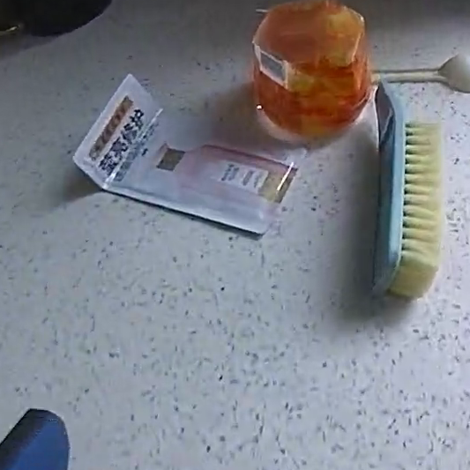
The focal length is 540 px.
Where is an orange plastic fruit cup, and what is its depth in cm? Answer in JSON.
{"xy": [311, 73], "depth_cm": 25.9}
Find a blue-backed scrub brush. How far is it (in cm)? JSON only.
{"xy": [404, 201], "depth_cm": 23.7}
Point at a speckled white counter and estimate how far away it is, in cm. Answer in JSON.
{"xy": [249, 386], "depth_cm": 23.5}
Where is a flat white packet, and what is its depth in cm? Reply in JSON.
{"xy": [188, 170], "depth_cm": 29.3}
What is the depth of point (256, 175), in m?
0.285
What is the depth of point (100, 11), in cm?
38.4
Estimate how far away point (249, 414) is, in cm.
22.9
